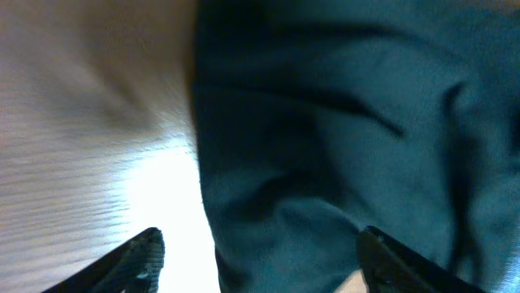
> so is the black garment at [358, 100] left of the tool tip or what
no
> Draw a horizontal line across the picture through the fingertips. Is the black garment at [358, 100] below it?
no
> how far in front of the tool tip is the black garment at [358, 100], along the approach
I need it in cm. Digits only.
7.7
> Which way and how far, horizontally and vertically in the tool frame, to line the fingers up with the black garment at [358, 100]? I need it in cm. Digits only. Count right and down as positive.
5.6, -3.0
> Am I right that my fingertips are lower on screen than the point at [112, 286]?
no
